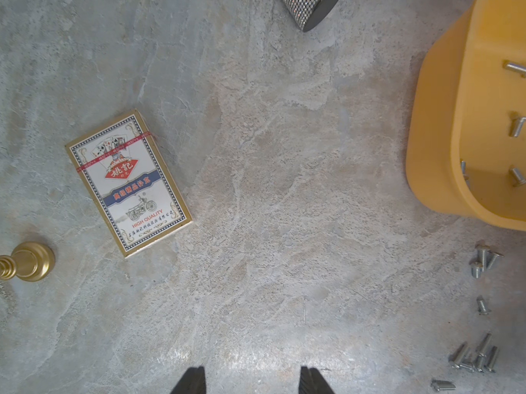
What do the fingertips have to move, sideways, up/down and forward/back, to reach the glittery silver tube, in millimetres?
37 to the right / 138 up / 166 forward

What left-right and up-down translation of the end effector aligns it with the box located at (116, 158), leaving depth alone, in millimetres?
101 to the left / 45 up

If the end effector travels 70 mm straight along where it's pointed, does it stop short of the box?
yes

